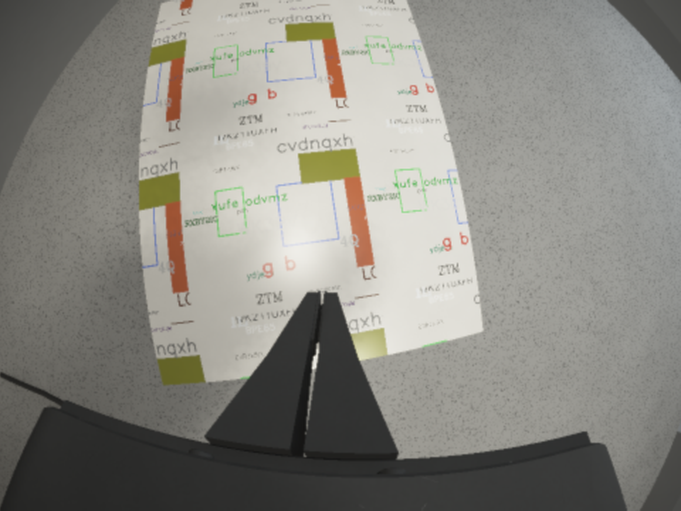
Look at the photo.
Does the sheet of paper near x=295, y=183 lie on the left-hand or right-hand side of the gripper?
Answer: Left.
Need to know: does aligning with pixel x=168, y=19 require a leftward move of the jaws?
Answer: Yes.
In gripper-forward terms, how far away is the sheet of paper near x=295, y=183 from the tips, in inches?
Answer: 4.1 in.
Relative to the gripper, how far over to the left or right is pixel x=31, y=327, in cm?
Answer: Left by 22.4 cm.
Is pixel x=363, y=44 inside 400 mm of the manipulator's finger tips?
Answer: Yes.
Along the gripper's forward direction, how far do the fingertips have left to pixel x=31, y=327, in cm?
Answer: 1.2 cm.
